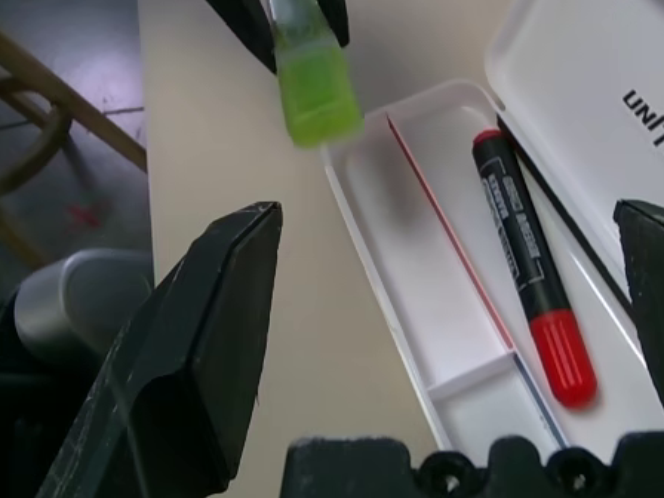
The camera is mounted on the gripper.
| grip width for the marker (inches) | 0.7 |
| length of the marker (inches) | 4.9 |
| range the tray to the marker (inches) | 2.6 |
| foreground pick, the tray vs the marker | marker |
